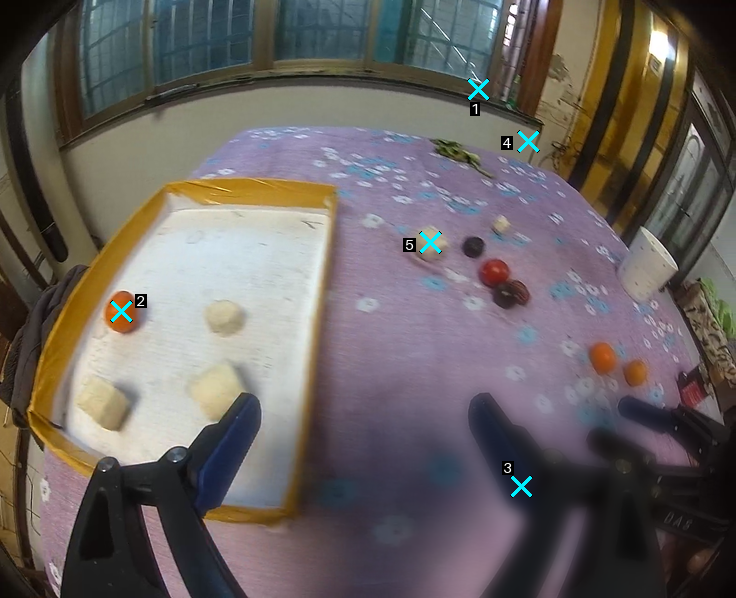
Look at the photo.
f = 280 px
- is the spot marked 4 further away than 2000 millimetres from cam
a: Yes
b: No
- b
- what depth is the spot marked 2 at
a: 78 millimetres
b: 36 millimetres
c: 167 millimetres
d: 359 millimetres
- c
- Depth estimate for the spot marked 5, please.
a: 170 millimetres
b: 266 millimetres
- b
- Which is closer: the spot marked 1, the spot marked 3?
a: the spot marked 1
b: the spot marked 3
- b
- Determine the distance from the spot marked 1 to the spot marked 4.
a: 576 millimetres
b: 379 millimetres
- b
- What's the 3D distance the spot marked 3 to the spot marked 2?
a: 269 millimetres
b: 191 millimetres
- a
